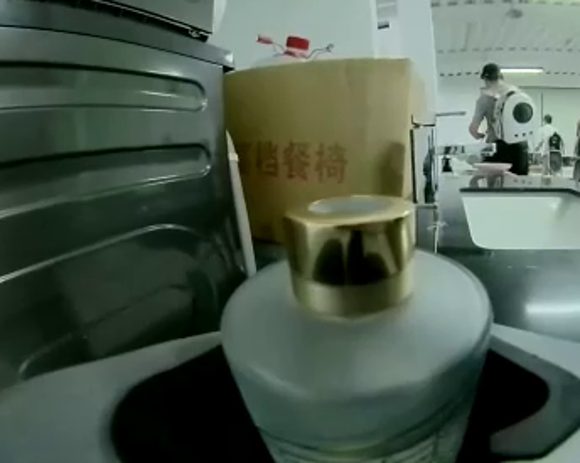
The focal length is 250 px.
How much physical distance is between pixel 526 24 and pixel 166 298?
4.732 m

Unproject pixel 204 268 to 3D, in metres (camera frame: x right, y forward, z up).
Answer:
(-0.131, 0.399, -0.057)

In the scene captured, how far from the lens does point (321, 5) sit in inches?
34.79

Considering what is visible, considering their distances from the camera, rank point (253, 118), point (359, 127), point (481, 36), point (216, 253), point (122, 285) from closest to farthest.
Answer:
point (122, 285) < point (216, 253) < point (359, 127) < point (253, 118) < point (481, 36)

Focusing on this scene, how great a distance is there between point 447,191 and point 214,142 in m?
0.521

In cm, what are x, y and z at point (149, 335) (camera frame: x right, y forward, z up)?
(-18.8, 32.3, -13.7)

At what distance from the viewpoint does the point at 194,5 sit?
294mm

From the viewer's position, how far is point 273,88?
0.547 metres

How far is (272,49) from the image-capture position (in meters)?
0.621

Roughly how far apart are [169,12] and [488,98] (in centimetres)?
243.1

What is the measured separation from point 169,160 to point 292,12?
1130mm

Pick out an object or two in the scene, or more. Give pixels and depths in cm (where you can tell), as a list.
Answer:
- brown cardboard box (316, 159): 54.3 cm
- squat frosted bottle (354, 384)

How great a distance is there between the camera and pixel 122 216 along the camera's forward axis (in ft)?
0.936

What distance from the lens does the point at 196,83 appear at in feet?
1.100

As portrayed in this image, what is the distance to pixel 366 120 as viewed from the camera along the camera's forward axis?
0.461 m

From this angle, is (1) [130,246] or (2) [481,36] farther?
(2) [481,36]

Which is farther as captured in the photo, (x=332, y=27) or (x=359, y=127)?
(x=332, y=27)

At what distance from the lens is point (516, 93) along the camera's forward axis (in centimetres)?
130.7
